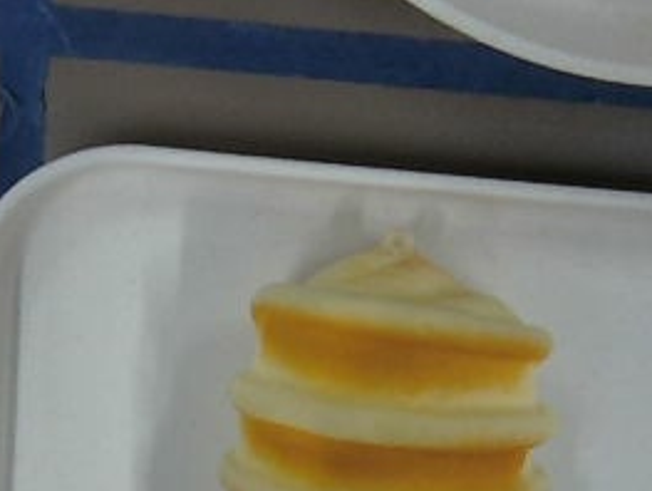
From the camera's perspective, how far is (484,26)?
20.7 cm

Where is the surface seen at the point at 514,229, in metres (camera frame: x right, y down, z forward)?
(0.038, -0.003, 0.241)

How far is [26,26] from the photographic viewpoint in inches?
8.94

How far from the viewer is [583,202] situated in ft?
0.760

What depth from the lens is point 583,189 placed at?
0.761 ft

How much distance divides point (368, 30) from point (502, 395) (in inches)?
3.01

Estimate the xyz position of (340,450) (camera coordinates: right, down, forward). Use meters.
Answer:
(0.003, 0.037, 0.207)

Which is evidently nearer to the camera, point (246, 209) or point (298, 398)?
point (298, 398)

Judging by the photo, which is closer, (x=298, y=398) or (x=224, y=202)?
(x=298, y=398)

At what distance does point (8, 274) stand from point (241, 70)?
0.062 metres

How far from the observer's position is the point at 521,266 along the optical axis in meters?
0.243

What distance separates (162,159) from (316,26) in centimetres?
4.1

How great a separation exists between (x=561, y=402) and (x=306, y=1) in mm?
100

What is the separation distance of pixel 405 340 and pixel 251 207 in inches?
1.87

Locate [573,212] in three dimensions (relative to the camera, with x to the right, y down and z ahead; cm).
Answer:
(5.0, -0.6, 24.1)

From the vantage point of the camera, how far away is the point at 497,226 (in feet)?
0.790

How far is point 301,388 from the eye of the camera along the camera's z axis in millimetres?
210

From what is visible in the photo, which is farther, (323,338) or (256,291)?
(256,291)

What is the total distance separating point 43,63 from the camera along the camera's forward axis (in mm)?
229

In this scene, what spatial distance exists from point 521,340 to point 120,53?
0.096 m

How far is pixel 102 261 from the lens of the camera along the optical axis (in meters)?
0.234
